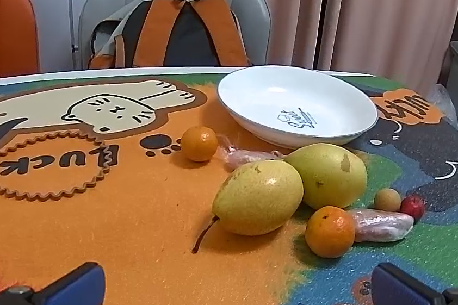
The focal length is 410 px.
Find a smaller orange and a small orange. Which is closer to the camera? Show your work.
Smaller orange: pixel (200, 144), depth: about 42.4 cm
Small orange: pixel (330, 232), depth: about 32.3 cm
Comparison: 32.3 < 42.4
Closer: small orange
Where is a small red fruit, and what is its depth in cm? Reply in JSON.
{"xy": [412, 205], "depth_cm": 38.1}
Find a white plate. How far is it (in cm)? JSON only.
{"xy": [291, 107], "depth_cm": 55.9}
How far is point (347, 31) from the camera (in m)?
1.816
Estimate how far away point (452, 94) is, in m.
2.044
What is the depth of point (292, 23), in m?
1.751
